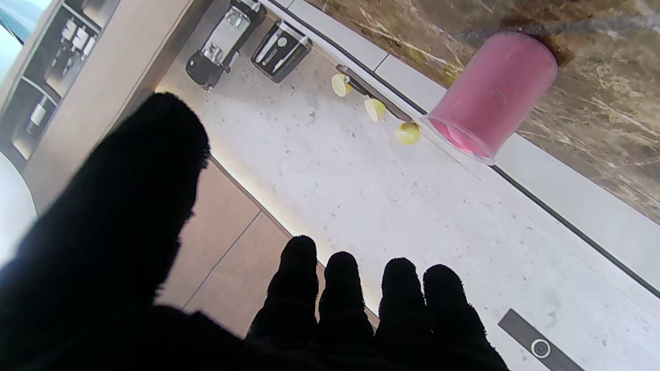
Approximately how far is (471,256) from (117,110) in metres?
0.896

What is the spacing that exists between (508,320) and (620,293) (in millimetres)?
168

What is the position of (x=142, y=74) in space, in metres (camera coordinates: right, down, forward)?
(-0.477, -0.282, 0.726)

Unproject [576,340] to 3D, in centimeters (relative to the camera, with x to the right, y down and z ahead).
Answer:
(38.4, 24.1, 42.6)

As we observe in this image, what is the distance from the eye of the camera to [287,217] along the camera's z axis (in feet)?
1.843

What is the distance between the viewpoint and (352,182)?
0.538 m

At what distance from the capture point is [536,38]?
7.54 inches

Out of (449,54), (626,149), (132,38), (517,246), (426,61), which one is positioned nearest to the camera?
(626,149)

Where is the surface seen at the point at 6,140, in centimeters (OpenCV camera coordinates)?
(-94.8, -13.2, 82.7)

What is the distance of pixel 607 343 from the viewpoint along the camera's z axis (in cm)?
41.5

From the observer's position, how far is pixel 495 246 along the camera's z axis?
0.471 metres

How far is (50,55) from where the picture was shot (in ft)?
2.593

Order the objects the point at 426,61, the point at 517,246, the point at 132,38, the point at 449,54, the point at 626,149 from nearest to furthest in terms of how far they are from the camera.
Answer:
1. the point at 626,149
2. the point at 449,54
3. the point at 426,61
4. the point at 517,246
5. the point at 132,38

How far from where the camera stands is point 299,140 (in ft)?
1.864

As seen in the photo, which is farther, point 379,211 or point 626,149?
point 379,211

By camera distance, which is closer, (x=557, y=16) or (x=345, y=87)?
(x=557, y=16)

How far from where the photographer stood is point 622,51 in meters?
0.154

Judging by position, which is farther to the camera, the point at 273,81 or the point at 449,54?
the point at 273,81

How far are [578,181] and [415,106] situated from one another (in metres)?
0.285

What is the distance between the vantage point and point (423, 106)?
51.3 cm

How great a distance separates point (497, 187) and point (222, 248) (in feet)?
1.778

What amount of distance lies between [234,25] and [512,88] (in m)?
0.631

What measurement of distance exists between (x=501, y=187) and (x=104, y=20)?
1.034 m
